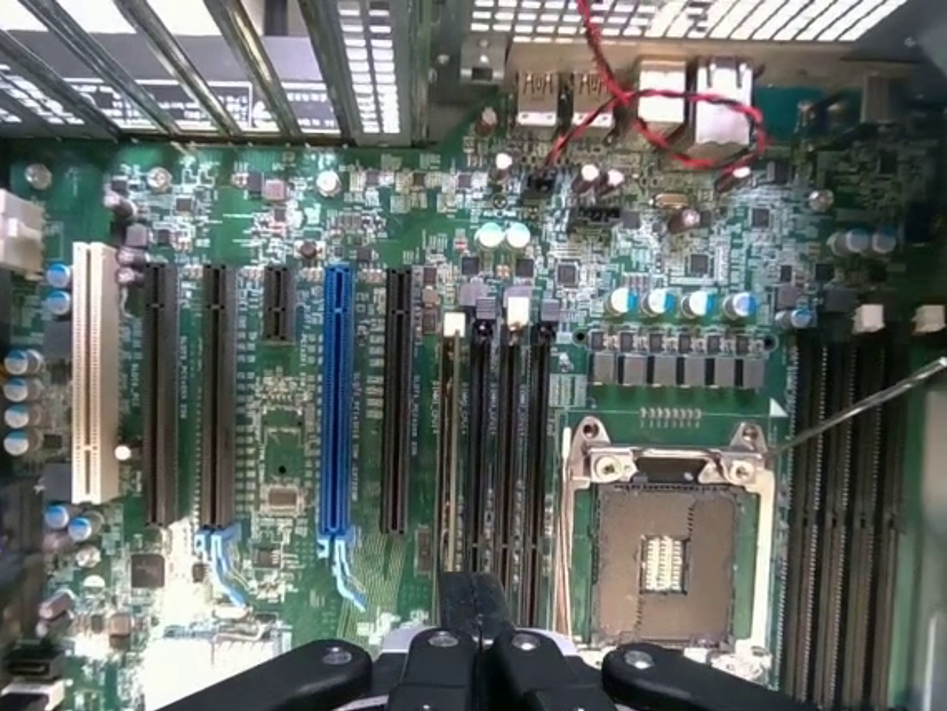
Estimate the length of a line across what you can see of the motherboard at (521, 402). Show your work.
Real span ≈ 30.3 cm
Edges: (8, 437), (892, 378)
Span in the image = √((892 − 8)² + (437 − 378)²) = 886 px
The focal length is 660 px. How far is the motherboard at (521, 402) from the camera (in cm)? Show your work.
Depth = focal length × real span / span in the image = 660 × 30.3 / 886 = 22.6 cm
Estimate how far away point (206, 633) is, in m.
0.23
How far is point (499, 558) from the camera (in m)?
0.23
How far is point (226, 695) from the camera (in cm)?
9.0
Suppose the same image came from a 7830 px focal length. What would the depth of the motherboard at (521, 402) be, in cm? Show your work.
Depth = focal length × real span / span in the image = 7830 × 30.3 / 886 = 267.8 cm
